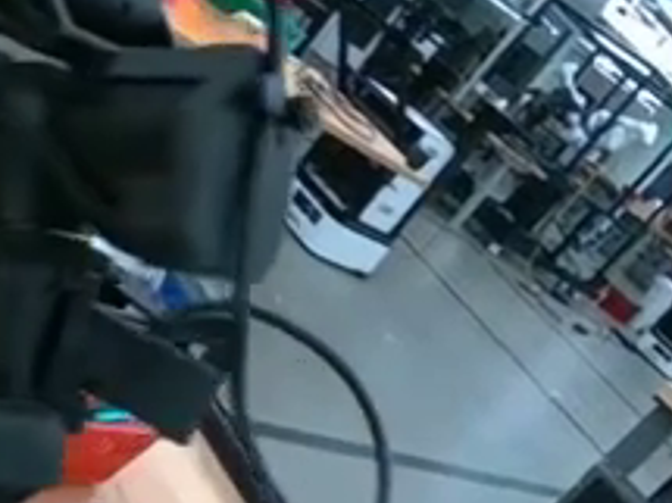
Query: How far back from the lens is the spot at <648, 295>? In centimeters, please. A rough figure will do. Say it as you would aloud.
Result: Four hundred eighty-one centimetres
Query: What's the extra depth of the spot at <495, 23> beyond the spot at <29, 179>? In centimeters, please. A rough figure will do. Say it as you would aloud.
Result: Four hundred seventy centimetres
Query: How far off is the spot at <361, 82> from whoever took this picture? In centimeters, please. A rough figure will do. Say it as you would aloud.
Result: Four hundred sixty-nine centimetres
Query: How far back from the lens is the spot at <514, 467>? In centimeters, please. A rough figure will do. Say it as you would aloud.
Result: Three hundred ninety-six centimetres
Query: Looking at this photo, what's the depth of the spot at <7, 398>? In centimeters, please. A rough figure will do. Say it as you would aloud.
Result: Thirty-five centimetres
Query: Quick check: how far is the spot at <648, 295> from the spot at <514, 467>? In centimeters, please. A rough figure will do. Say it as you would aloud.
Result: One hundred twenty-nine centimetres
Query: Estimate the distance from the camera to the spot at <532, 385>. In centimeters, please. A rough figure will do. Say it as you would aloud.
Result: Four hundred ninety-five centimetres
